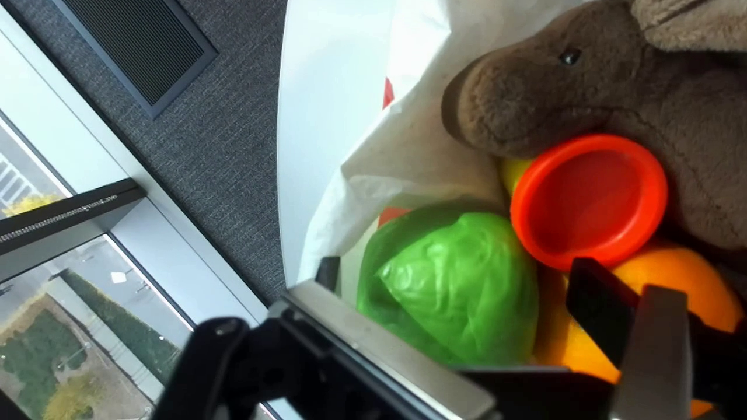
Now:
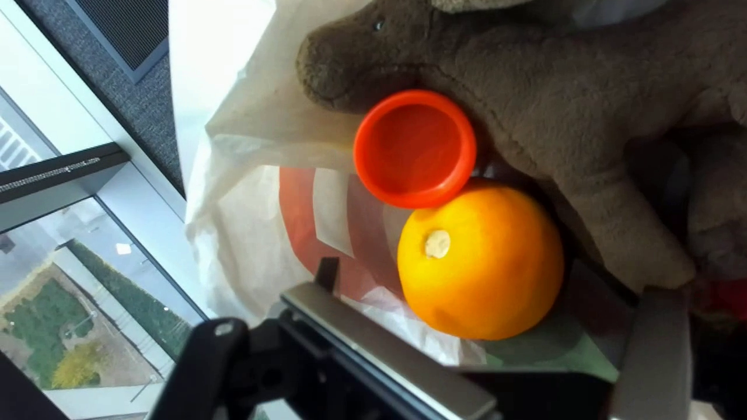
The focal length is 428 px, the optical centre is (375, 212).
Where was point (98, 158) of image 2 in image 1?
[115, 196]
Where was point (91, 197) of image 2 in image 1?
[104, 234]
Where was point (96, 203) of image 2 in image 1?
[108, 239]
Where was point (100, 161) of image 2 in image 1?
[117, 198]
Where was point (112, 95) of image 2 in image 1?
[129, 130]
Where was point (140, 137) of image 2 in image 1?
[157, 173]
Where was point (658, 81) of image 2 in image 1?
out of view
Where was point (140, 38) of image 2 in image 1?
[160, 74]
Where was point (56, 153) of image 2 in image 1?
[69, 189]
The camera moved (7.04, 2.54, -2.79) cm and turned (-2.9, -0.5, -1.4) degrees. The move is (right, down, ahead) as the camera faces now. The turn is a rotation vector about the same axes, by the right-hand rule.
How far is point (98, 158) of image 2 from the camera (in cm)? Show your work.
Same point in image 1: (115, 196)
Lens distortion: small
Without the rotation = (115, 196) rotated by (2.9, 0.5, 1.4) degrees = (120, 168)
Parallax in x = 120 - 98 = 22 px
Pixels from centre = 120 - 375 = -255 px
Depth = (focal length * move right - pixels from centre * move ahead) / parallax = (428 * 7.04 - (-255) * (-2.79)) / 22 = (3013.12 - 711.45) / 22 = 2301.67 / 22 = 104.6 cm
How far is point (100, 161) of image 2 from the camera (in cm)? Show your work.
Same point in image 1: (117, 198)
Lens distortion: small
Without the rotation = (117, 198) rotated by (2.9, 0.5, 1.4) degrees = (122, 170)
Parallax in x = 122 - 100 = 22 px
Pixels from centre = 122 - 375 = -253 px
Depth = (focal length * move right - pixels from centre * move ahead) / parallax = (428 * 7.04 - (-253) * (-2.79)) / 22 = (3013.12 - 705.87) / 22 = 2307.25 / 22 = 104.9 cm
